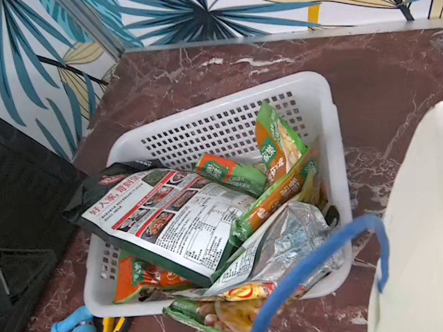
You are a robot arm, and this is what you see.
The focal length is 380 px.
more distant of the spot at (329, 187) / the spot at (136, 176) = The spot at (136, 176).
distance from camera to the spot at (87, 239) = 27.7 inches.
the spot at (338, 47) observed depth = 24.6 inches.
camera-to-spot at (219, 232) distance = 17.3 inches.
the spot at (279, 90) depth (from camera) = 19.7 inches.
camera-to-spot at (386, 246) distance = 6.2 inches.
